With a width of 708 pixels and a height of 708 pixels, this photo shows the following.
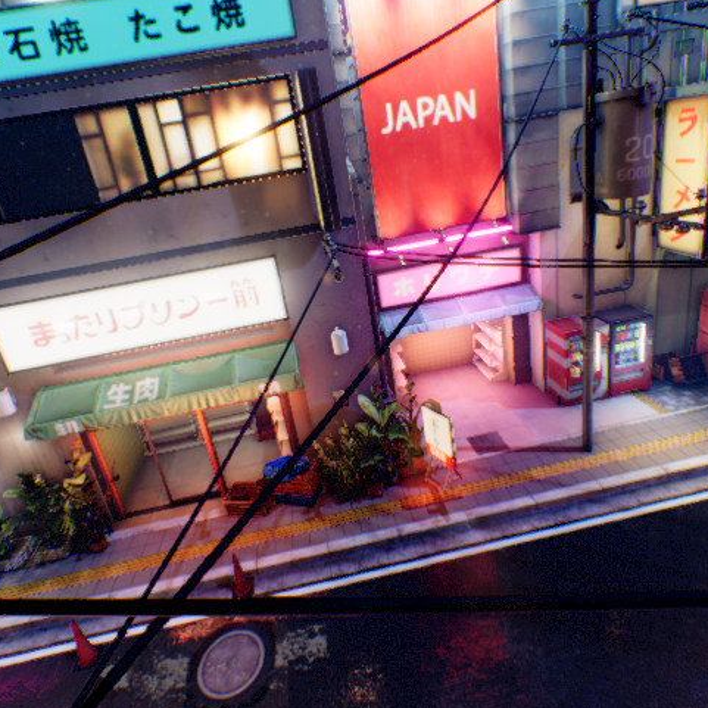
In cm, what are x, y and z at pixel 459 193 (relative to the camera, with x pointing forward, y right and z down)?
(1041, 239, -366)

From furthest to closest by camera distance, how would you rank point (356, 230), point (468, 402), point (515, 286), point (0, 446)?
point (468, 402) → point (515, 286) → point (0, 446) → point (356, 230)

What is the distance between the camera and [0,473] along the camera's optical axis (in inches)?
396

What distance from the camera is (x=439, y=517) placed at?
31.5ft

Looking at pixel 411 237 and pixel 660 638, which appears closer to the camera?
pixel 660 638

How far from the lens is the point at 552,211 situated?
10.6 meters

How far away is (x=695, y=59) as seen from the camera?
10213mm

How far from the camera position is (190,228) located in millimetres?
8397

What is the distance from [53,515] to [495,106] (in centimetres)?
1316

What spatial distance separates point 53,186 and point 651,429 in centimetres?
1345

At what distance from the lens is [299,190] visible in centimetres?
840

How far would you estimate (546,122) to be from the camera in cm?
985

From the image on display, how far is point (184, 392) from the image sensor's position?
356 inches

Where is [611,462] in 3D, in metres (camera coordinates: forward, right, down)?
(10.22, 5.41, 2.23)

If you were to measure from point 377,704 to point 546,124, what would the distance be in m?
10.9

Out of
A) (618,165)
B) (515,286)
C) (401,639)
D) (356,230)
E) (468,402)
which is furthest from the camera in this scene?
(468,402)

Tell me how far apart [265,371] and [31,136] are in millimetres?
5947

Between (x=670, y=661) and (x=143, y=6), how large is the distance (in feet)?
40.4

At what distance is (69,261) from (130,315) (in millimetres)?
1406

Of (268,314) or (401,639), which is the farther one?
(268,314)

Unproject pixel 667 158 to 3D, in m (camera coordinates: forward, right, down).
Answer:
(10.47, 7.13, -4.49)

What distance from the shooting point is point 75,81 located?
724 cm

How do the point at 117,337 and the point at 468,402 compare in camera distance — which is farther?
the point at 468,402
